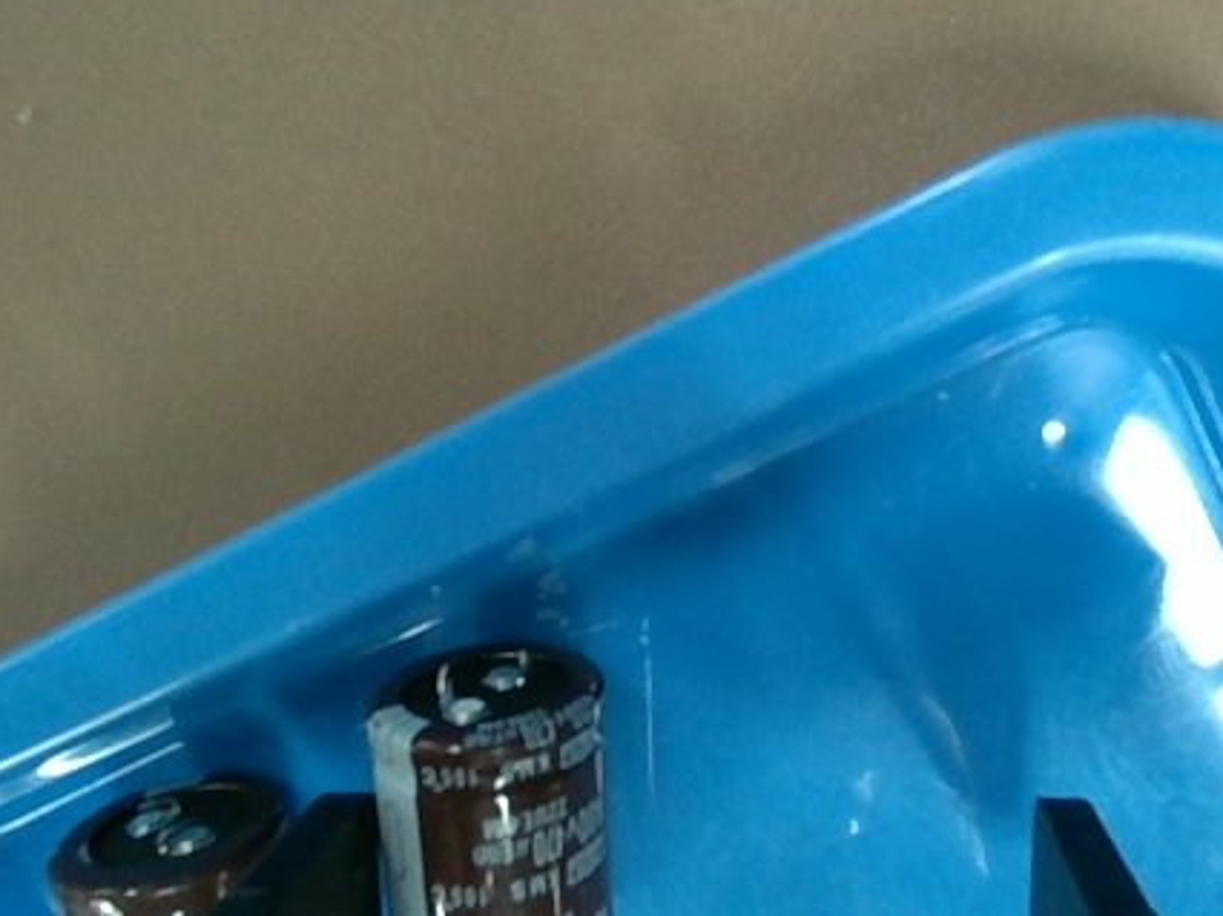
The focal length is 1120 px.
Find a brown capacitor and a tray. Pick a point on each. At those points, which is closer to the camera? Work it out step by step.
Brown capacitor: at (503, 851), depth ≈ 13.5 cm
Tray: at (1000, 222), depth ≈ 10.9 cm
Depths: 10.9 < 13.5
Closer to the camera: tray
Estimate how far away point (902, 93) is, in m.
0.14
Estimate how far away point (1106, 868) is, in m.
0.13
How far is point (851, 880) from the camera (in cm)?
16.2
